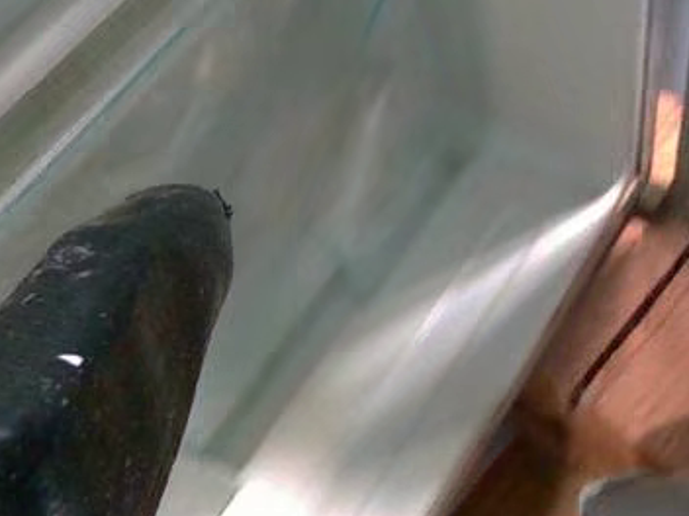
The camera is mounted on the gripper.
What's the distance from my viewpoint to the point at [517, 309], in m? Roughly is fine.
0.38 metres
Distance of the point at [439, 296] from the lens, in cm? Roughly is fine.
39 centimetres
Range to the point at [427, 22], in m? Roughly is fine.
0.34 metres
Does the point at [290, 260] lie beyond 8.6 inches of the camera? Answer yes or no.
yes
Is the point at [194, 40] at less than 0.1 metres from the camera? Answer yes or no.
no
